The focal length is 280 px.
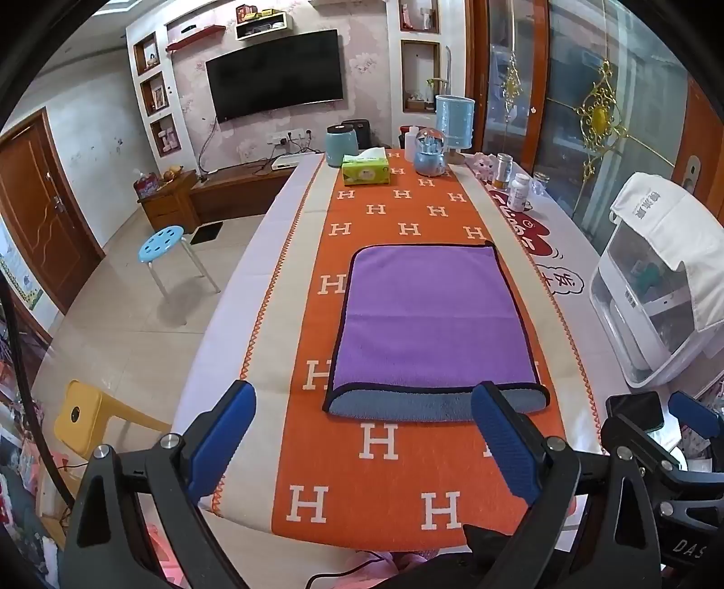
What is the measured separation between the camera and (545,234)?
57.3 centimetres

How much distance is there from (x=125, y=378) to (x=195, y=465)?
1815mm

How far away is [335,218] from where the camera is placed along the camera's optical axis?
2.070ft

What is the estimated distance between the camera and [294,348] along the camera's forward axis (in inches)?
15.71

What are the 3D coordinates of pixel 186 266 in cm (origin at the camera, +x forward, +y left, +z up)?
(181.6, 132.8, 31.2)

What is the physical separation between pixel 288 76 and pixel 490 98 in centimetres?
148.5

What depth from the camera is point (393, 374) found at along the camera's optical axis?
0.359 m

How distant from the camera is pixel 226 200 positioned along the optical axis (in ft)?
6.707

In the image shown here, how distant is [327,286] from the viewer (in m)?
0.481

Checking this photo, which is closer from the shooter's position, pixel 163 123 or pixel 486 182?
pixel 486 182

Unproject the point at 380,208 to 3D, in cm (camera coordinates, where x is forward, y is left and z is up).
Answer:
(65.0, -4.9, 24.0)

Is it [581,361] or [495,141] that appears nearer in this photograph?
[581,361]

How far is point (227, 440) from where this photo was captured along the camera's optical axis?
0.083 meters

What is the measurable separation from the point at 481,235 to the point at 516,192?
206mm

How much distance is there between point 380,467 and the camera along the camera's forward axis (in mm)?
282

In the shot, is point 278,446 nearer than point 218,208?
Yes

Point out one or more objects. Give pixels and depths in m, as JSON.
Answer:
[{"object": "orange runner", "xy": [389, 480], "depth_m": 0.270}, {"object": "blue lamp", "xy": [455, 125], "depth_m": 0.746}, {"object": "green tissue box", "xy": [365, 169], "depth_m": 0.712}, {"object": "soft purple towel", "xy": [435, 317], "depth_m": 0.416}, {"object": "white pill bottle", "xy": [518, 191], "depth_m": 0.596}, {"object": "blue jar", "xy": [340, 145], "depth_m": 0.798}]

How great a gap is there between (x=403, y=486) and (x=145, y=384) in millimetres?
1569
